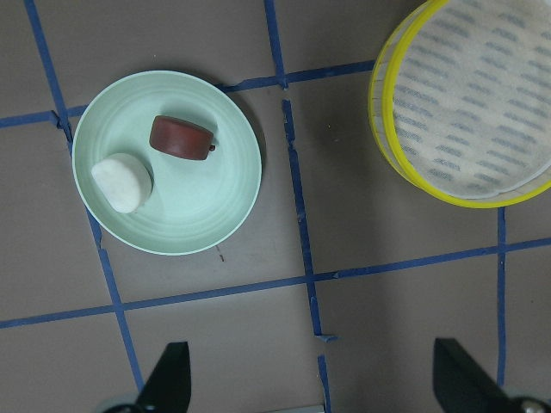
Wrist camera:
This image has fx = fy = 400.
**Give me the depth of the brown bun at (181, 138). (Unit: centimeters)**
Looks like 40.0 centimeters.

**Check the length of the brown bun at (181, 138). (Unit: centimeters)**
My estimate is 6.6 centimeters.

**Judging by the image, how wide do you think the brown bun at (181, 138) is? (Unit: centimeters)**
About 3.6 centimeters.

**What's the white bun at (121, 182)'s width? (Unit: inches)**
Somewhere near 2.1 inches.

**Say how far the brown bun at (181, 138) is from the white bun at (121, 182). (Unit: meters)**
roughly 0.079 meters

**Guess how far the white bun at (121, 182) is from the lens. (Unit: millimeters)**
Somewhere near 413 millimeters.

